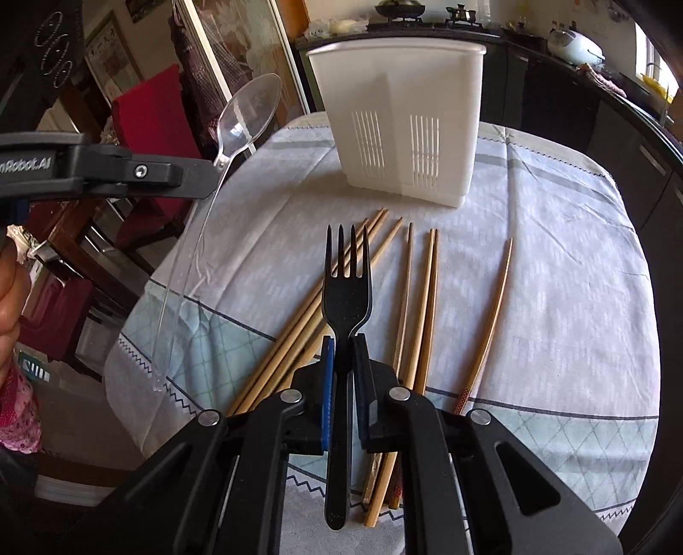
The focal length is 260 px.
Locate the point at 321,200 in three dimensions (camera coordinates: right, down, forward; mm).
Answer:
(-20, -91, 285)

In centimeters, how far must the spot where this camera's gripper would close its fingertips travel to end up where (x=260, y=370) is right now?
9.2

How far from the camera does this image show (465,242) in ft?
0.708

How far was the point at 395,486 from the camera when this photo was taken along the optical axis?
126 mm

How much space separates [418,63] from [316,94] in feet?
5.466

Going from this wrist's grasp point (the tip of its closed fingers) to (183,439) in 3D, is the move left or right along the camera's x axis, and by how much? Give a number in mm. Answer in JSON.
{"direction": "left", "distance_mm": 44}

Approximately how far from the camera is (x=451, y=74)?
0.418 ft

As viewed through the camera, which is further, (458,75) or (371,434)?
(458,75)

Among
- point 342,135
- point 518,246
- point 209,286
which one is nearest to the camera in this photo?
point 518,246

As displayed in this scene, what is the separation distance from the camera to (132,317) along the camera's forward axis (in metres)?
0.258

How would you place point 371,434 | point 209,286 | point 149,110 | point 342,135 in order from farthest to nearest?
1. point 149,110
2. point 209,286
3. point 342,135
4. point 371,434

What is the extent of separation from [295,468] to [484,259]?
222 mm

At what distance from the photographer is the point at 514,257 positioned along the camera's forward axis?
19.6cm

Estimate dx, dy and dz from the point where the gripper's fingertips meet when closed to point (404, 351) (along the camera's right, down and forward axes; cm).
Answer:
(4.5, 1.2, 4.9)

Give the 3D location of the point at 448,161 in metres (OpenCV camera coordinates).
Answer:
(0.095, -0.104, 0.197)

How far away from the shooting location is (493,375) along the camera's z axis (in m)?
0.153

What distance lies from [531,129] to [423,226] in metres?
1.415

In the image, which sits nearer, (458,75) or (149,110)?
(458,75)

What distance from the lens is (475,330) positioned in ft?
0.573

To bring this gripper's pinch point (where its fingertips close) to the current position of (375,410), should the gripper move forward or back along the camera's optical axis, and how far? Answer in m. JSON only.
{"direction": "back", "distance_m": 0.054}

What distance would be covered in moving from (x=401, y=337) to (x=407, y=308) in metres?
0.026

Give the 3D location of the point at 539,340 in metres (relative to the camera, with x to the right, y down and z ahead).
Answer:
(0.154, 0.045, 0.155)

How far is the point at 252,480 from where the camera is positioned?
4.6 cm

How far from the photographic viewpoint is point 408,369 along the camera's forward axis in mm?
168

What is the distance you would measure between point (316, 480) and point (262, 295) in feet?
0.531

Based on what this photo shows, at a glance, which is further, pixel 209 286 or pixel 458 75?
pixel 209 286

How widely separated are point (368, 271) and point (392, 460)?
0.121 m
